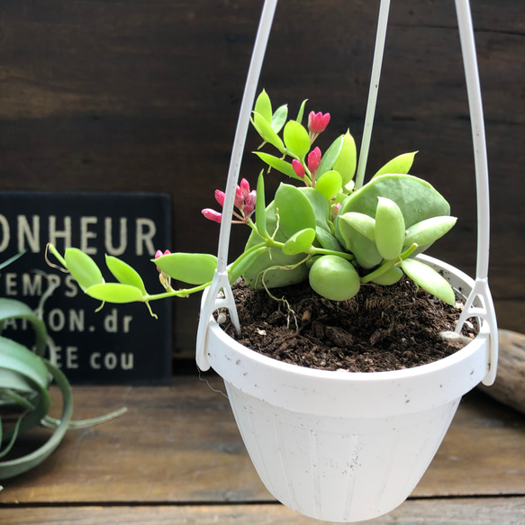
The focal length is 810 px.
what depth is the pink bud cluster at x=239, y=203 at
a: 1328 millimeters
b: 608 millimeters
c: 898 millimeters
d: 411 millimeters
Answer: d: 411 millimeters
how far the spot at pixel x=277, y=267 from the white hanging planter at x=345, y=420
a: 51 millimeters
b: 17 millimeters
c: 30 millimeters
d: 88 millimeters
Answer: d: 88 millimeters
Kindly provide the distance between the thick oval leaf at x=188, y=267 and the pink bud cluster at x=239, y=203.
a: 41 millimeters
b: 28 millimeters
Answer: a: 41 millimeters
depth of the spot at pixel x=284, y=310
a: 1072 millimeters
b: 442 millimeters
c: 1669 millimeters
d: 688 millimeters
Answer: b: 442 millimeters
